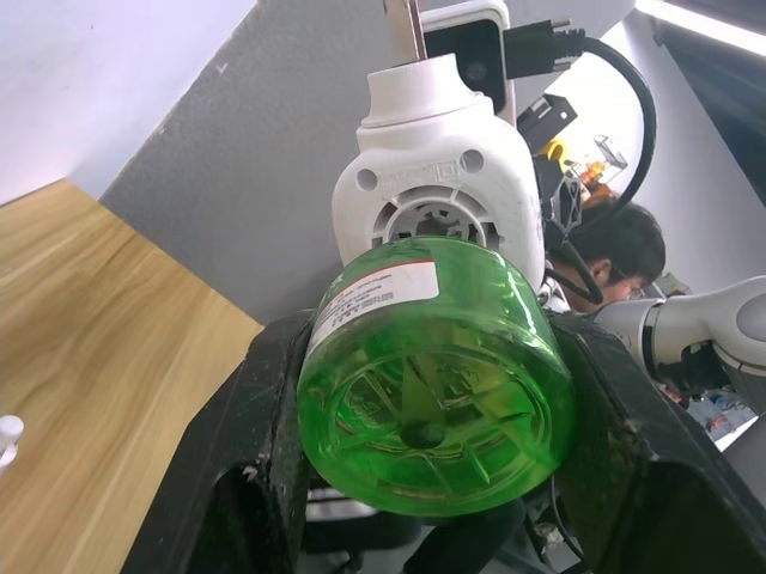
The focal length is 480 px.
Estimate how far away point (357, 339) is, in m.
0.07
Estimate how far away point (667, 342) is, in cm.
30.6
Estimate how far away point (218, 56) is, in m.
0.64
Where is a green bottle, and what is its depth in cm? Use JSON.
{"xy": [437, 395], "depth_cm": 7.0}
